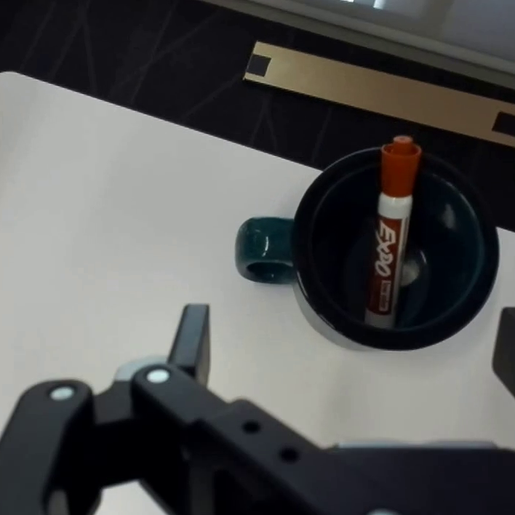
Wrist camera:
### gripper aperture needed for the smooth red cap at (400, 151)? Tell me briefly.
roughly 0.017 m

### From the image, estimate how long the smooth red cap at (400, 151) really is. Tell me briefly.
My estimate is 0.030 m.

### How far is the red label from where the picture was taken? Tell me briefly.
Looks like 0.277 m.

